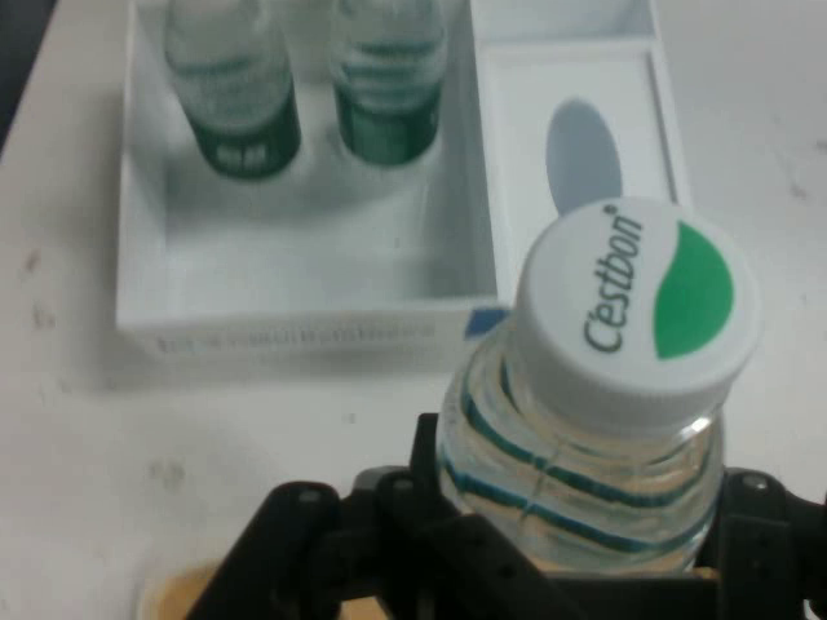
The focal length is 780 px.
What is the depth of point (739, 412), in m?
0.470
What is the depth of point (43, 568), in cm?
43.2
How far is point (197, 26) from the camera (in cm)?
34.8
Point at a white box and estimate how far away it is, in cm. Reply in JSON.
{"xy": [334, 255], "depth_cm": 48.7}
